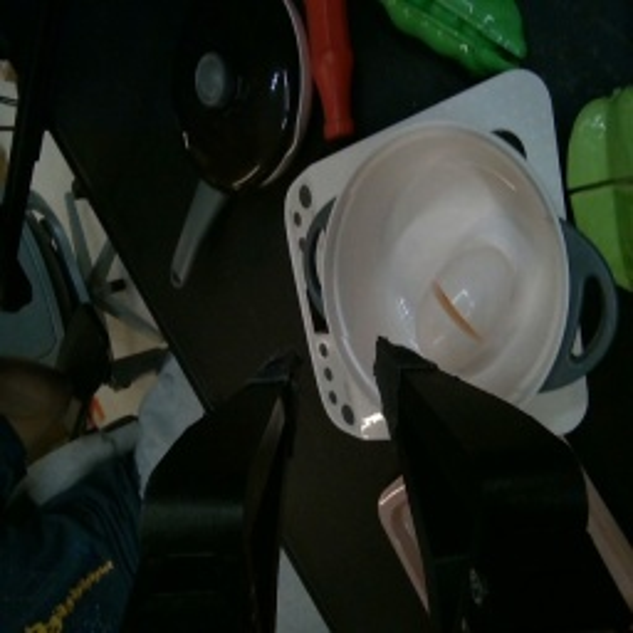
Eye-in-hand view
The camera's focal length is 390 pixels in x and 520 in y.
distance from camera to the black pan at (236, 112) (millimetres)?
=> Roughly 266 millimetres.
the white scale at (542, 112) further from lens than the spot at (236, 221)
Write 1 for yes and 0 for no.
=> 0
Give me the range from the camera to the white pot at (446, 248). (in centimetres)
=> It's about 22.7 centimetres away.
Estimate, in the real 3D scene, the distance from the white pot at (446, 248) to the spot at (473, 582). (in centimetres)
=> roughly 17.1 centimetres
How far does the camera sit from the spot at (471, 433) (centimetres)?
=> The camera is 8.3 centimetres from the spot at (471, 433).
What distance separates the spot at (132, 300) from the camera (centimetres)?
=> 117.0 centimetres.
